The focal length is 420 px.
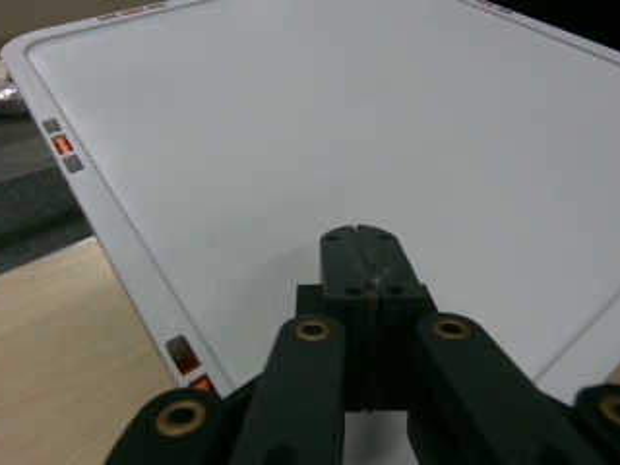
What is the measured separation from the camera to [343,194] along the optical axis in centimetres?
13.6

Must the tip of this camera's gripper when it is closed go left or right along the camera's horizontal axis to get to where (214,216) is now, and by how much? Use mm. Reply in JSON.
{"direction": "left", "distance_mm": 42}

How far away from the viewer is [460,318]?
0.234 feet

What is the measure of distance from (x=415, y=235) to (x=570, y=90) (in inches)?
4.66

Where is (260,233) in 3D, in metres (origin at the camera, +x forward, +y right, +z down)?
(0.124, -0.014, 0.000)

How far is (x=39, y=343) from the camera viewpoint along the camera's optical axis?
28.2cm

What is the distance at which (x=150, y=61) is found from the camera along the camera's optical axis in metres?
0.192

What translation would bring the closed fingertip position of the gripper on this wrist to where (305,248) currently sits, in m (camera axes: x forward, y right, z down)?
(0.007, -0.014, -0.003)

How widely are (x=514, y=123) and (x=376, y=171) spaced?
0.215ft

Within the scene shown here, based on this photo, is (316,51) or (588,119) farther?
(316,51)

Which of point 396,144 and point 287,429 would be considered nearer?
point 287,429

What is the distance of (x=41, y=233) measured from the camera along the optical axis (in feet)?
3.854

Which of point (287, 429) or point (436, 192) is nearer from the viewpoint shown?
point (287, 429)

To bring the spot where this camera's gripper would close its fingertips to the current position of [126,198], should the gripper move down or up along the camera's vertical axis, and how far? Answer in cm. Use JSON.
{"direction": "up", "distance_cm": 1.8}

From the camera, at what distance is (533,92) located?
0.589 feet

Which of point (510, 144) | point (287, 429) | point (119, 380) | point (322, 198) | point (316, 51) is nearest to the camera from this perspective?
point (287, 429)

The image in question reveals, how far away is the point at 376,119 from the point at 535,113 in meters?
0.066

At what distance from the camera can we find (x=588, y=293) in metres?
0.111

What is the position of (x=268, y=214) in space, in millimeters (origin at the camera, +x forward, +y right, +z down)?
(130, -13, -6)

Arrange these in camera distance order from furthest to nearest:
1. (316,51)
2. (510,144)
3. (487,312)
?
(316,51)
(510,144)
(487,312)

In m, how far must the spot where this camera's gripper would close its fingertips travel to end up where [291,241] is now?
0.021

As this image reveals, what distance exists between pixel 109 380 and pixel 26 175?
133.4 centimetres

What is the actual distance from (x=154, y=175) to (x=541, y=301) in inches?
4.86

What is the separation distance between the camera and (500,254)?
120 millimetres

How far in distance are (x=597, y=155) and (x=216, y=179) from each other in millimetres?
138

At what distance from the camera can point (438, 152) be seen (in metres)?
0.152

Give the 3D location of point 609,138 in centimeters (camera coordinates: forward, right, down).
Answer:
(15.8, 11.6, -3.6)
